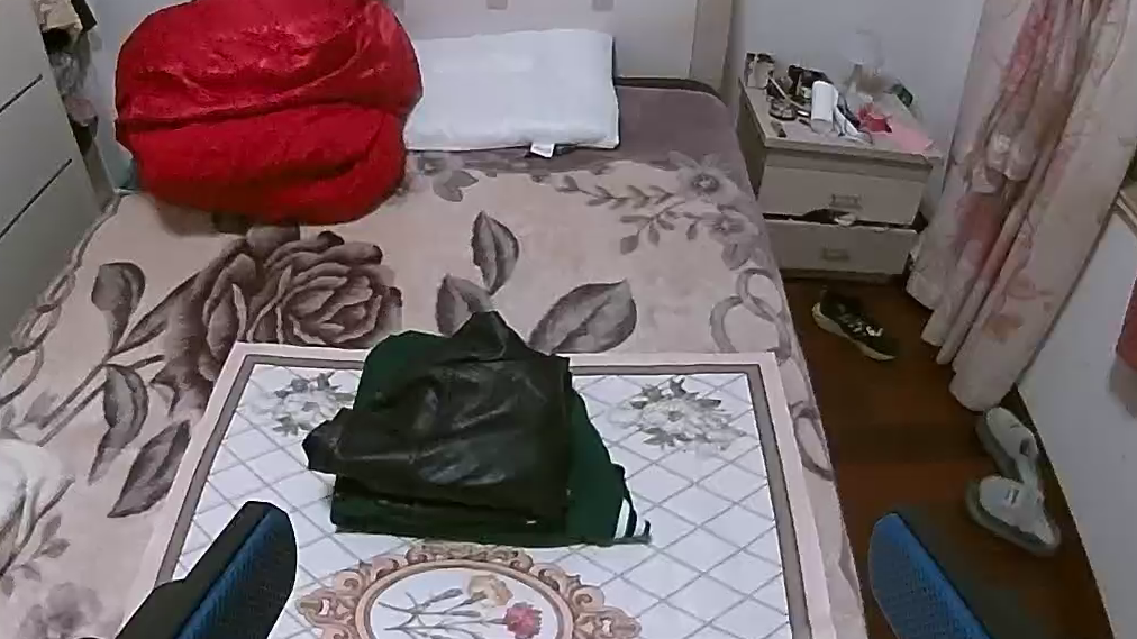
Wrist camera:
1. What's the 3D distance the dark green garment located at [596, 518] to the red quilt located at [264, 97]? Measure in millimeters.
963
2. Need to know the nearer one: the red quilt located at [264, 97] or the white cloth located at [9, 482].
white cloth
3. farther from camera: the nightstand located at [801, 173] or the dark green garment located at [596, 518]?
nightstand
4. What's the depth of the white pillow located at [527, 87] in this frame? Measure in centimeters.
150.3
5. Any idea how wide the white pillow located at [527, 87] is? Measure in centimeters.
44.0
